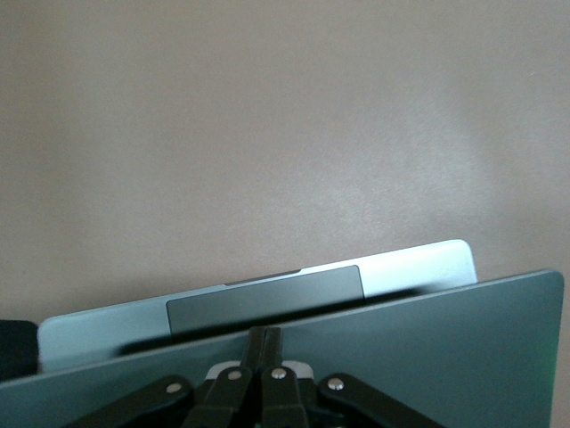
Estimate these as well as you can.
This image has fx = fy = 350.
The picture puts point 542,18 at a depth of 28 cm.
The distance from the camera to point 247,154 exceeds that to point 218,349 by 10 cm.
Seen from the camera, point 360,322 lies at a depth of 16 cm.
The estimated depth of point 109,376 from the camera is 15 cm.
Relative to the camera, point 344,196 sits at a depth of 26 cm.
In this image, the depth of point 420,353 is roughly 16 cm.
Taking depth into account, point 247,154 and point 109,376 are 16 cm apart.
Point 542,18 and point 420,353 are 29 cm apart.
